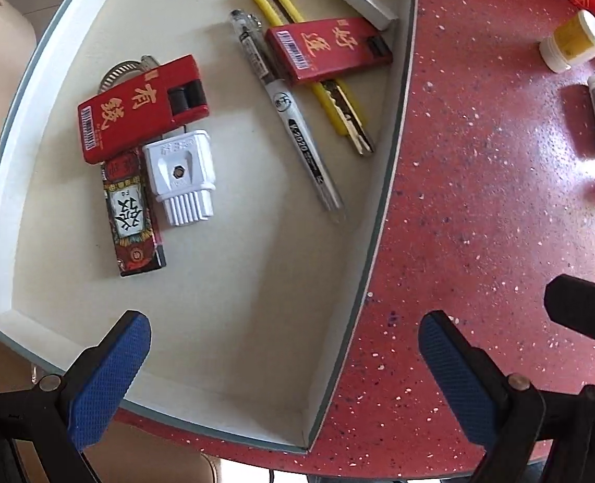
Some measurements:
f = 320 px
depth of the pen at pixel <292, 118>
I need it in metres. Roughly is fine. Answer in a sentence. The distance between the lens and the pen at pixel <292, 118> is 0.15 m.
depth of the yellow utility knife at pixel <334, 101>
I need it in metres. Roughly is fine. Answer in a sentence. The distance between the lens and the yellow utility knife at pixel <334, 101> is 0.15 m.
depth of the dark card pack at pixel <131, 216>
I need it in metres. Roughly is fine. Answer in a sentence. The distance between the lens and the dark card pack at pixel <131, 216> is 0.14 m.
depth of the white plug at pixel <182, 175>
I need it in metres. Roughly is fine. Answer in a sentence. The distance between the lens and the white plug at pixel <182, 175> is 0.14 m.
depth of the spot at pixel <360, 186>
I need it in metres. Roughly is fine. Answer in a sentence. The distance between the lens and the spot at pixel <360, 186> is 0.16 m.
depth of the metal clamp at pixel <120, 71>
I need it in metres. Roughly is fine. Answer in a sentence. The distance between the lens and the metal clamp at pixel <120, 71> is 0.14 m.
